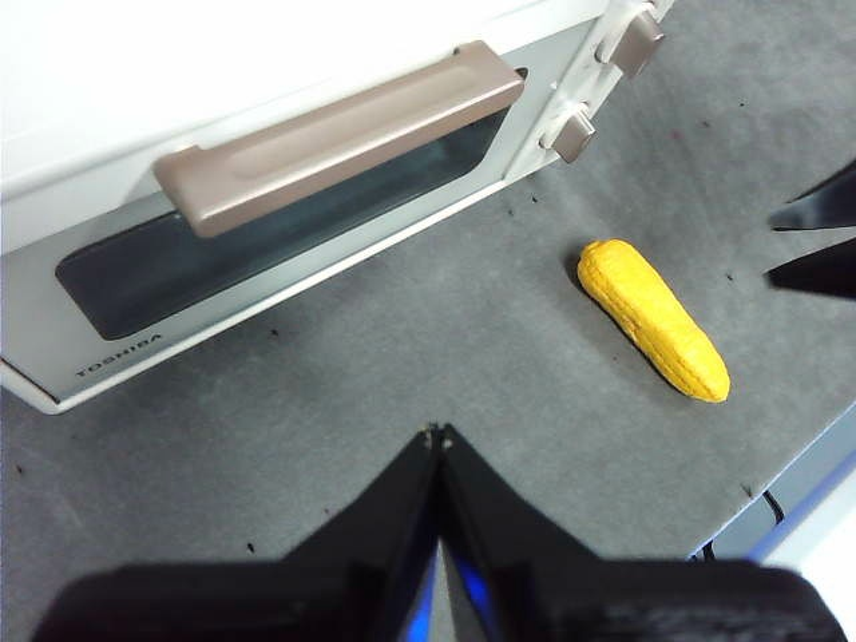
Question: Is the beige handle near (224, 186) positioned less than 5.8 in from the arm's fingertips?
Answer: yes

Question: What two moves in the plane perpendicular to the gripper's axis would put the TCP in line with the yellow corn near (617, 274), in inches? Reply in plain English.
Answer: It's 4.8 in to the right and 1.7 in down.

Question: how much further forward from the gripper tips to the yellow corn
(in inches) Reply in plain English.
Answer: It's 11.5 in.

